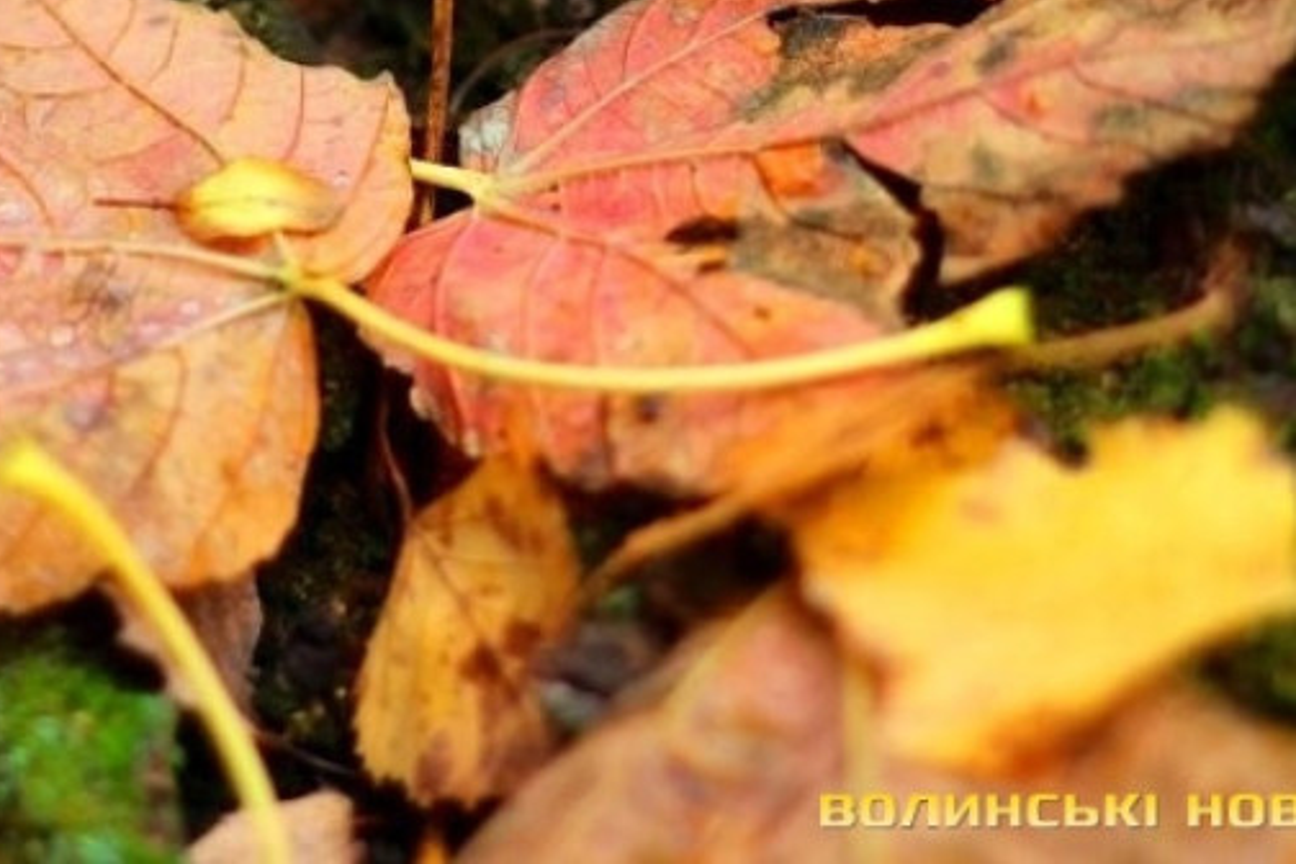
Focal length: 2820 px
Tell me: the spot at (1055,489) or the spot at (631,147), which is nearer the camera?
The spot at (1055,489).

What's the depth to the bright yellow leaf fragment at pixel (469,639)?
Around 286mm.

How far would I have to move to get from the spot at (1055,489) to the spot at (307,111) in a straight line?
Around 96mm.

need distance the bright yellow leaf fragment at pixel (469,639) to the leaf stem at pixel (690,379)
Around 36mm.

